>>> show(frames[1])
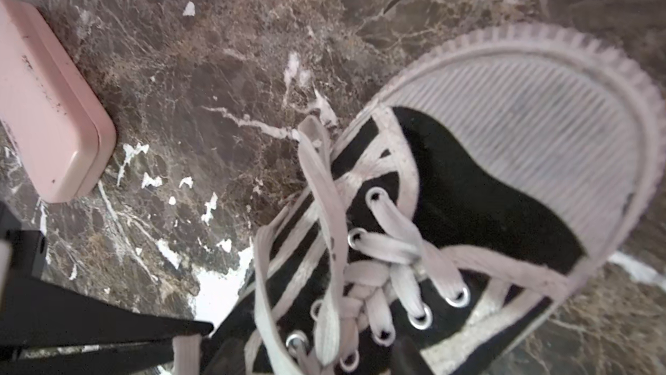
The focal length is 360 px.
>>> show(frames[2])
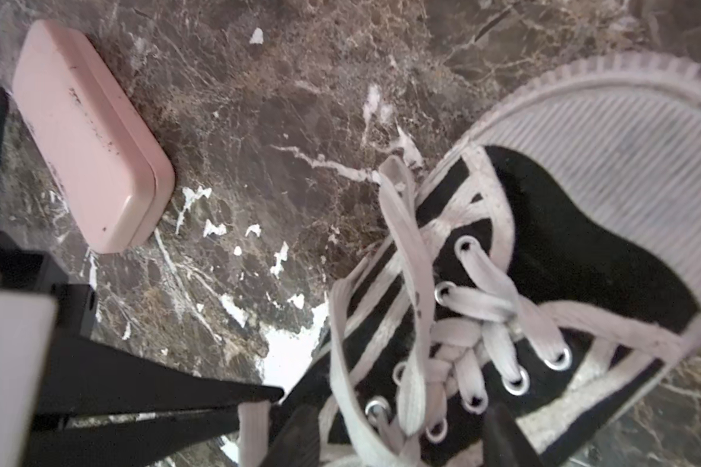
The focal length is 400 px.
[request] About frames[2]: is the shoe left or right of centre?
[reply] right
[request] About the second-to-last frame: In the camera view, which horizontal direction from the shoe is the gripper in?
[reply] left
